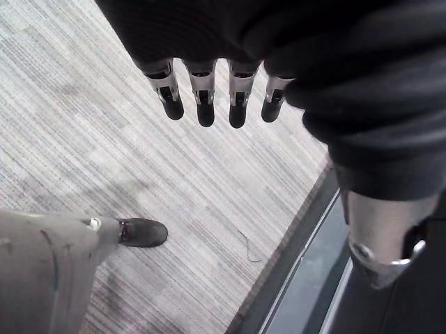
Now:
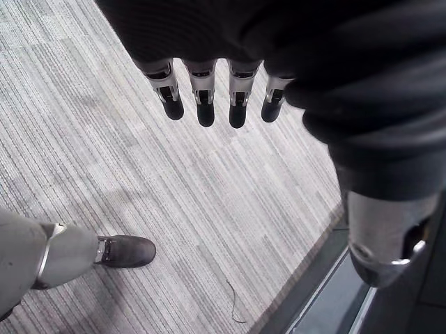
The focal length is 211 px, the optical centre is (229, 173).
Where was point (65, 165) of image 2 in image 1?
[67, 158]
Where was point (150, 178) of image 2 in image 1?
[149, 154]
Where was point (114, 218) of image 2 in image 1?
[126, 196]
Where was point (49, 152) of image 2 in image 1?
[49, 148]
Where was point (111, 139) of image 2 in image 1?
[102, 124]
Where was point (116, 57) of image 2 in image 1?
[82, 36]
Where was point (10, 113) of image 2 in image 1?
[1, 118]
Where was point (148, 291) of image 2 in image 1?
[172, 251]
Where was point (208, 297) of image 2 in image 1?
[224, 246]
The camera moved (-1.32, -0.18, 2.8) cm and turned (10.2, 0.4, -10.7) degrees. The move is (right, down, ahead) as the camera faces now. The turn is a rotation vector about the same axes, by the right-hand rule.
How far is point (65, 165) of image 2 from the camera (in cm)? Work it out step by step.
Match in image 1: (67, 158)
Lens distortion: small
With the camera's turn undone = (67, 158) rotated by (-10.2, -0.4, 10.7) degrees = (68, 166)
Shift in x = 68 - 65 = 3 px, too small to triangulate
Depth: about 47.3 cm
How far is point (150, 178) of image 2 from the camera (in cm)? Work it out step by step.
Match in image 1: (149, 154)
Lens distortion: small
With the camera's turn undone = (149, 154) rotated by (-10.2, -0.4, 10.7) degrees = (149, 177)
Shift in x = 149 - 150 = -1 px, too small to triangulate
Depth: about 54.2 cm
